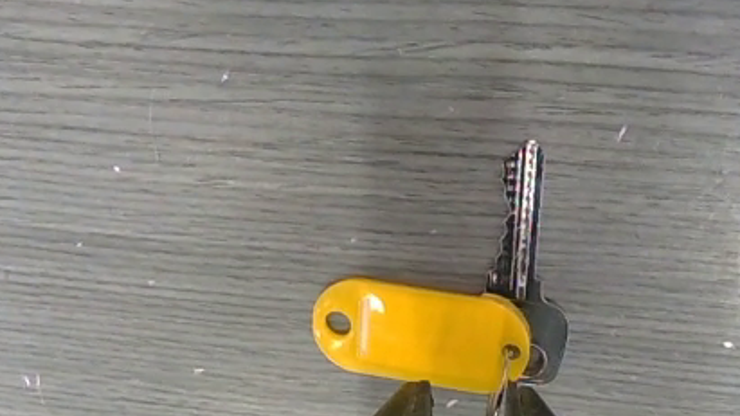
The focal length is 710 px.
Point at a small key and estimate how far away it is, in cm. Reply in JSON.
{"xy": [512, 280], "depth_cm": 15.0}
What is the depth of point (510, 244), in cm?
14.8
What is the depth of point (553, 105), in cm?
13.7
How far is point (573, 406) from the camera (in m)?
0.161
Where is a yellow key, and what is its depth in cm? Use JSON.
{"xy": [404, 334], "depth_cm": 15.5}
